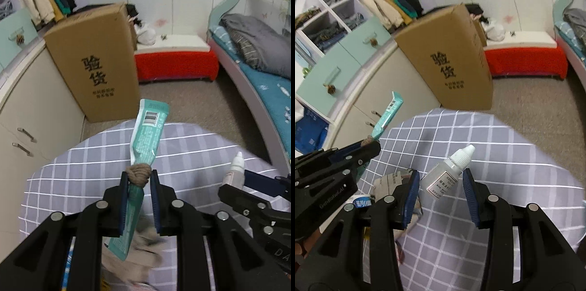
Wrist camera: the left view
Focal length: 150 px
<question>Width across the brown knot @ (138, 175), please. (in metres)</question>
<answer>Around 0.021 metres, I'd say.</answer>
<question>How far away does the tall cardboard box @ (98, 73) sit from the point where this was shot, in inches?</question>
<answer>I'd estimate 31.1 inches.</answer>
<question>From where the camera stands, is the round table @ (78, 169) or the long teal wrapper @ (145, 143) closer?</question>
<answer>The long teal wrapper, it seems.</answer>
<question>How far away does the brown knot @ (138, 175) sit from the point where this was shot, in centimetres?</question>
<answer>About 11.5 centimetres from the camera.</answer>
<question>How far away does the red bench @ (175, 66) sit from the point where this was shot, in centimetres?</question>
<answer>Depth: 113.5 centimetres.</answer>
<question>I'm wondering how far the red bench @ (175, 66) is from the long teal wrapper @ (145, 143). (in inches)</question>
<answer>That's roughly 47.8 inches.</answer>
